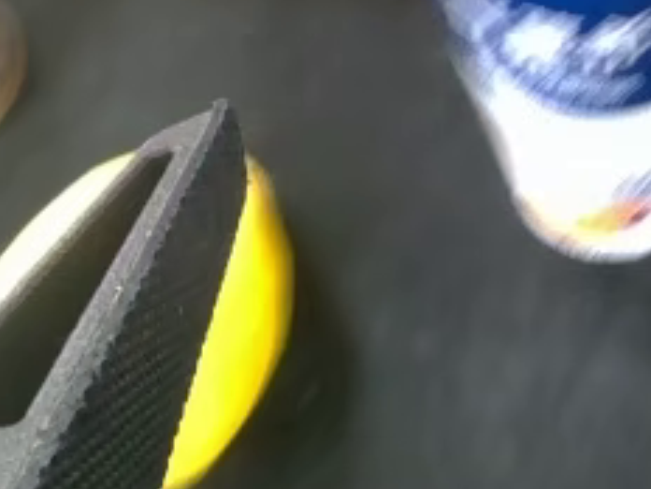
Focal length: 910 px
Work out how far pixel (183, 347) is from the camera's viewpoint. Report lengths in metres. Depth: 0.110m.
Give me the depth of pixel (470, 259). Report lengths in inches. It's roughly 9.4in from the lens.
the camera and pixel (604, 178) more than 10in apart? no
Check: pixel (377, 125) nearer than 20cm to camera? no
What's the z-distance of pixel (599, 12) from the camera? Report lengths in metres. I'd say 0.107m.
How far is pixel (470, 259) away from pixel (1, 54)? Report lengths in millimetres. Approximately 162mm.
